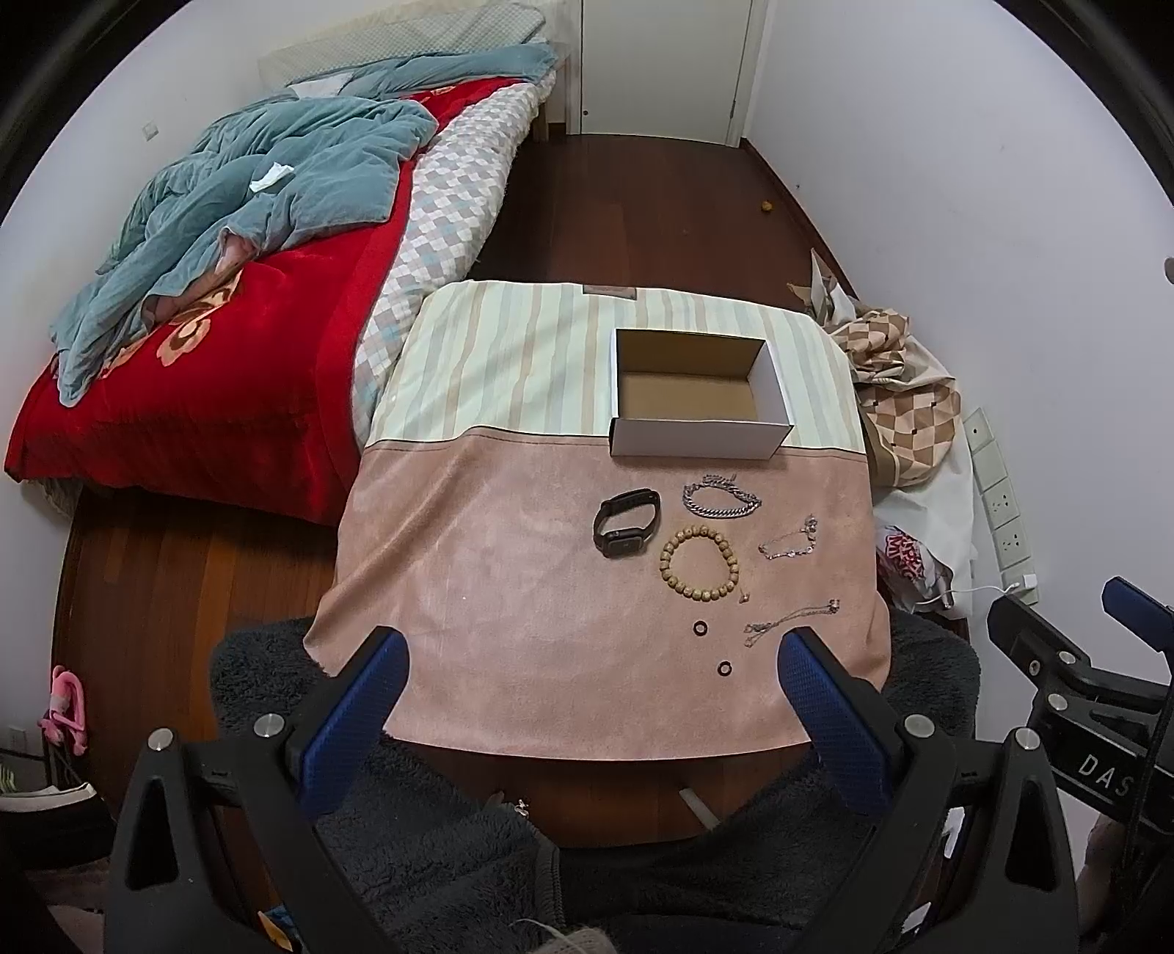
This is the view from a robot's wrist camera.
If you kept only the pixel columns with index above width / 2, would the part of the red cover seen at (242, 419) still be visible?
[A] no
[B] yes
[A] no
Should the camera swing left or right to bring the red cover seen at (242, 419) toward the centre of the view?
[A] right
[B] left
[B] left
